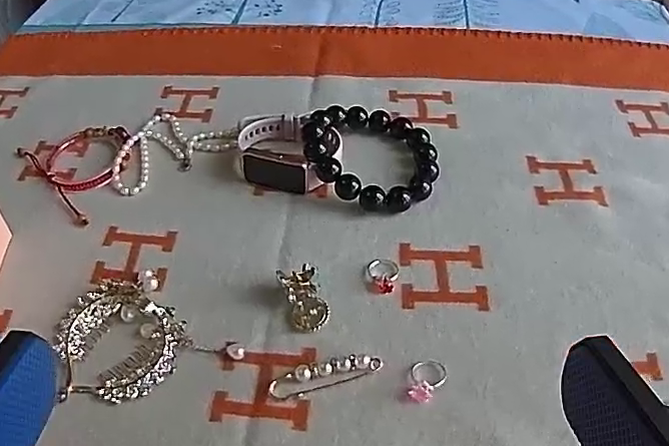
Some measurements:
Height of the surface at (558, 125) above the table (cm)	0.0
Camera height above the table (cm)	25.3
